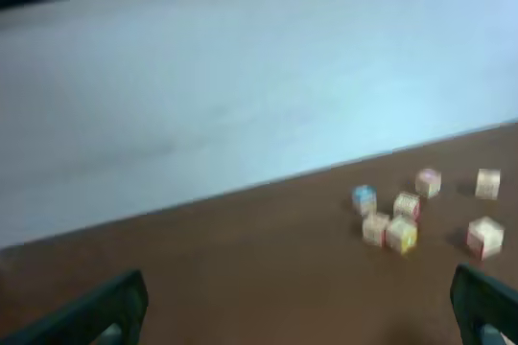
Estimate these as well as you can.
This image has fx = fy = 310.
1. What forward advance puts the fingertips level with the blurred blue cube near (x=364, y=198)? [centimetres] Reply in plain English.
Projected onto the approach axis, the distance from the fingertips to the blurred blue cube near (x=364, y=198) comes to 36.7 cm.
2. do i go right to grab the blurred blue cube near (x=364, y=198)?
Yep
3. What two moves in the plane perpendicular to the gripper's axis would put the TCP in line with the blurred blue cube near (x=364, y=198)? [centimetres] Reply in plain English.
To line the gripper up with the blurred blue cube near (x=364, y=198) in its own frame, it should move 10.1 cm to the right and 18.8 cm down.
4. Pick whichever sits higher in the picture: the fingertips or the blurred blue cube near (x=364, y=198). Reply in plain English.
In the picture, the blurred blue cube near (x=364, y=198) appears higher than the fingertips.
